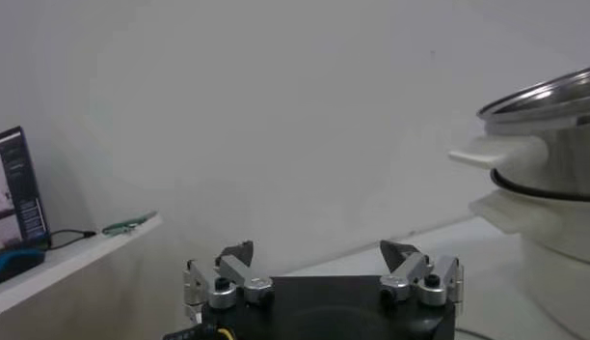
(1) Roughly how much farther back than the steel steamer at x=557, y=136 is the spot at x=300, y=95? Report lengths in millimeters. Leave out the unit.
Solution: 394
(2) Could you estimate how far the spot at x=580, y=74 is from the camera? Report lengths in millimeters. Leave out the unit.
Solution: 374
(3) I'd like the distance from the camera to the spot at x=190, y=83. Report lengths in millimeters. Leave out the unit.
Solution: 650
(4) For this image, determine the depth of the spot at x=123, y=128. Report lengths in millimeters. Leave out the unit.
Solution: 685
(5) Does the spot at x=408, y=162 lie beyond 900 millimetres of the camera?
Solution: No.
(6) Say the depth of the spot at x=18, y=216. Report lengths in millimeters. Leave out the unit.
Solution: 650
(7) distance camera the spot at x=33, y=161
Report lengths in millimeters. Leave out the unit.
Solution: 726
